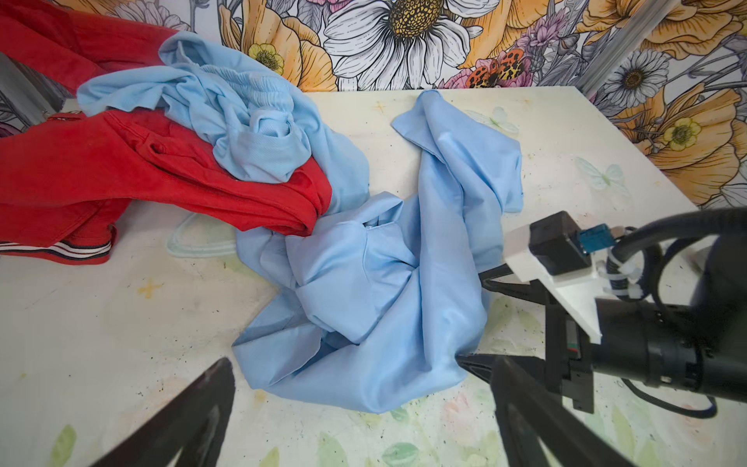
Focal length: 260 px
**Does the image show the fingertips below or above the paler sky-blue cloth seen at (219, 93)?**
below

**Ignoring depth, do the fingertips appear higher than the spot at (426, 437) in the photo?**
yes

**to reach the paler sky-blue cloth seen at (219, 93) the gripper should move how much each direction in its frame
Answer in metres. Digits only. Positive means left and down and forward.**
(0.153, -0.080, 0.251)

